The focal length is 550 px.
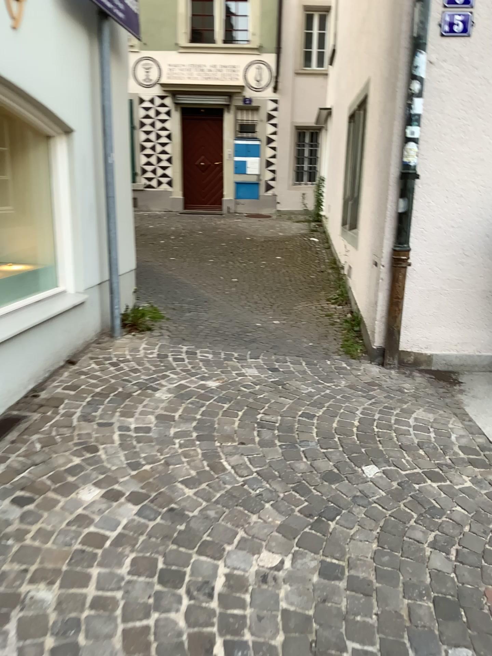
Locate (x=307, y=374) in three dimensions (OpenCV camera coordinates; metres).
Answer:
(0.44, 0.35, 3.96)

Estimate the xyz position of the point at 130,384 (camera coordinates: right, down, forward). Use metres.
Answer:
(-0.74, 0.37, 3.49)

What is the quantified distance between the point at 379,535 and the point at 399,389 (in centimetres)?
167

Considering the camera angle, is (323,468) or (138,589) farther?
(323,468)

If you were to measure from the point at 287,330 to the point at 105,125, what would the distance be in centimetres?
228

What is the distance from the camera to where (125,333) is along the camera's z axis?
4430 millimetres

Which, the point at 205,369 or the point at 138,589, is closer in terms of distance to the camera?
the point at 138,589

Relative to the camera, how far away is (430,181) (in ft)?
13.2

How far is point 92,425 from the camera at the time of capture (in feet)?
9.58

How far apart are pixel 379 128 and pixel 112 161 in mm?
2210

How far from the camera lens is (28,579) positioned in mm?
1890

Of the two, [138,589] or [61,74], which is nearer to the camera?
[138,589]

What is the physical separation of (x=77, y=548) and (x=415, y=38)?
3.83 meters

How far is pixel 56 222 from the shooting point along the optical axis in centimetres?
386

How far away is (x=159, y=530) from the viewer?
2.17 m

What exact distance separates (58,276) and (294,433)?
2051mm

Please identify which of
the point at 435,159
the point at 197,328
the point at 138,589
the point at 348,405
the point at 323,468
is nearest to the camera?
the point at 138,589

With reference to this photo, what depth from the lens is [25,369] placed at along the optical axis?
3.23m

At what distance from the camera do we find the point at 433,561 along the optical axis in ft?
7.01

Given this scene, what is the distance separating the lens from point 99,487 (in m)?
2.40

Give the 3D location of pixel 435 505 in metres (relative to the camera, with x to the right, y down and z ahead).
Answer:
(0.85, 0.81, 2.47)

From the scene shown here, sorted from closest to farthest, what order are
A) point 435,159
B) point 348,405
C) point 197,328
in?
point 348,405
point 435,159
point 197,328

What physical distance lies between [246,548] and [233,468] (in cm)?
54
